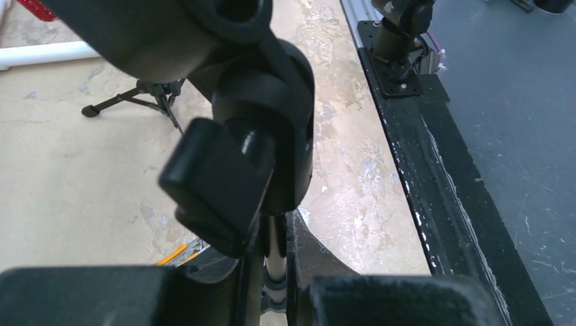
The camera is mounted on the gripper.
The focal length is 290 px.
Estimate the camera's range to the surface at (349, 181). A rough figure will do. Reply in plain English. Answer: I'd say 395 mm.
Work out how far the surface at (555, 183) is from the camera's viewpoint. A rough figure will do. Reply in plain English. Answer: 409 mm or so.
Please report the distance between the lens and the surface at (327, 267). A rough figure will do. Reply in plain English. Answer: I'd estimate 75 mm.
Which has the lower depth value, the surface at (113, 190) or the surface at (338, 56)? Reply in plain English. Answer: The surface at (113, 190) is nearer the lens.
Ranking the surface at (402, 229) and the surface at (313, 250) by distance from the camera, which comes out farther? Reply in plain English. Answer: The surface at (402, 229) is further.
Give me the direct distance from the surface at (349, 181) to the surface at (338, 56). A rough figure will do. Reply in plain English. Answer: About 257 mm apart.
